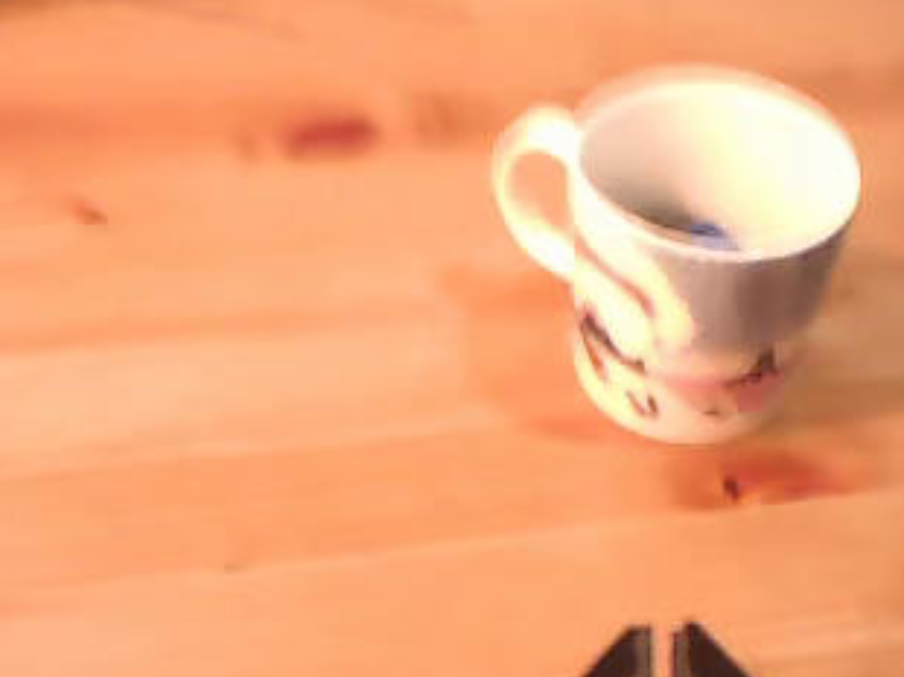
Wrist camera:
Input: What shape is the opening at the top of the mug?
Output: The mug's opening is round.
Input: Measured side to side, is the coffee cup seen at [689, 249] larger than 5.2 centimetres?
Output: Yes
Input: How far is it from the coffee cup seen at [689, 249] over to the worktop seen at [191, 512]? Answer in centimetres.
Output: 15.8 centimetres
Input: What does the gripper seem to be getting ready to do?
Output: It may be about to reach for the mug, though it isn't touching it yet.
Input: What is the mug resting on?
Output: The mug is resting on a wooden surface.
